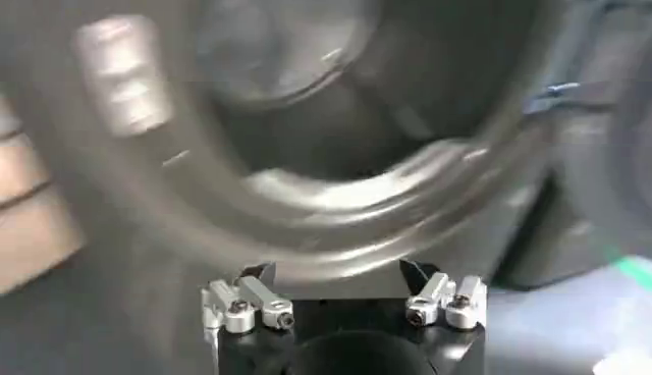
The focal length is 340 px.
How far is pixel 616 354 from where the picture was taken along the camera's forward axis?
0.68 m

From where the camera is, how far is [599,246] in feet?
2.65

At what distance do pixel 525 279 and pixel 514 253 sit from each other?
0.09m

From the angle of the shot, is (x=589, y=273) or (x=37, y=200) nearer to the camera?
(x=37, y=200)

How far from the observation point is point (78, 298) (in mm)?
752

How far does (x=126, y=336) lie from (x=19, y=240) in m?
0.29

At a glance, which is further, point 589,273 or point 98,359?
point 589,273

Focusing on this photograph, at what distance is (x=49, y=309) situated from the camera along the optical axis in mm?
728

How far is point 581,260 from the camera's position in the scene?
81.8cm

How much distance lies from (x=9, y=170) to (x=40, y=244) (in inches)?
8.39

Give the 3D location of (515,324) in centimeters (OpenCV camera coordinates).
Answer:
(41.4, 29.1, 73.2)

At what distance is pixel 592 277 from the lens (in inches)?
33.77

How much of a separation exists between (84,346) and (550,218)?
96.5 centimetres

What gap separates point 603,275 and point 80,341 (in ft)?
4.01

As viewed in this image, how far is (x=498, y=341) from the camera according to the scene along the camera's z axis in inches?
27.36

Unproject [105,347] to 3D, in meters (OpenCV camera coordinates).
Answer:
(-0.438, 0.308, 0.659)

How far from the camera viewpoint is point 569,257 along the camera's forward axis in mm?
787

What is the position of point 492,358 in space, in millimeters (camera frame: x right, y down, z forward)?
(329, 330, 663)

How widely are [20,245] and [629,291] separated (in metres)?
1.38

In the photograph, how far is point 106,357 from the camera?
64.4cm
